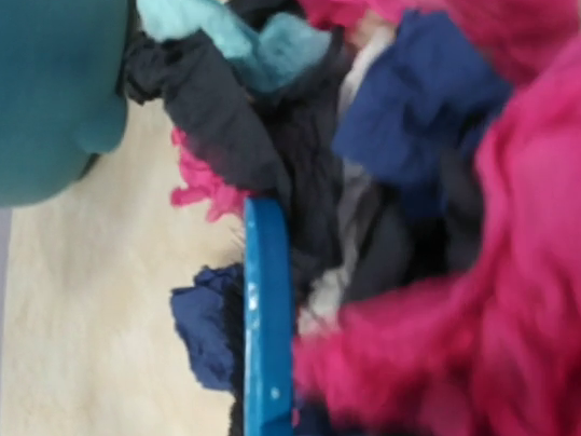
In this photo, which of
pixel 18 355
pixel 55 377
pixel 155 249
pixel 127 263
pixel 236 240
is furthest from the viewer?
pixel 18 355

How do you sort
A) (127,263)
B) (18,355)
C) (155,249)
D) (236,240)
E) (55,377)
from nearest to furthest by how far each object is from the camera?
(236,240)
(155,249)
(127,263)
(55,377)
(18,355)

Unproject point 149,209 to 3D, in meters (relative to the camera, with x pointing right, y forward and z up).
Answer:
(-0.072, 0.277, 0.004)

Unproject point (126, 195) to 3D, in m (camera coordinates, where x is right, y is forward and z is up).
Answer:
(-0.092, 0.302, 0.012)

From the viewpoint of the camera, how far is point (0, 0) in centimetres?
24.5

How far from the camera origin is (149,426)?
252 millimetres

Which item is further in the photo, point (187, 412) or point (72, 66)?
point (72, 66)

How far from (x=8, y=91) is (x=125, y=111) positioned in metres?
0.07

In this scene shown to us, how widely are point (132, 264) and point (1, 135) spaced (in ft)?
0.33

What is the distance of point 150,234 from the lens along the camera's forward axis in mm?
272

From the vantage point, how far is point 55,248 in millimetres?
403

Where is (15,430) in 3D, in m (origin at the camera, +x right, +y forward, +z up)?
(-0.257, 0.462, -0.199)

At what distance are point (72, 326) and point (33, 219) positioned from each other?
0.16 metres

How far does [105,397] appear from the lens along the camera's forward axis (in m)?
0.30

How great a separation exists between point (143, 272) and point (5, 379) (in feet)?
1.13

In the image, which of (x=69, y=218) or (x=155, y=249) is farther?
(x=69, y=218)

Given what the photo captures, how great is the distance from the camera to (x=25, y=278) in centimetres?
47.1

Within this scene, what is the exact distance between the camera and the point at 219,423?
8.17 inches

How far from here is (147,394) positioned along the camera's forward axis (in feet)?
0.84

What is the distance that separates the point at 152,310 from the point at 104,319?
0.07 m

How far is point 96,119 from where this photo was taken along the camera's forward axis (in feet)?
0.99

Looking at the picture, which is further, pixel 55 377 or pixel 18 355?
pixel 18 355

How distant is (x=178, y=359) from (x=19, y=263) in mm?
332
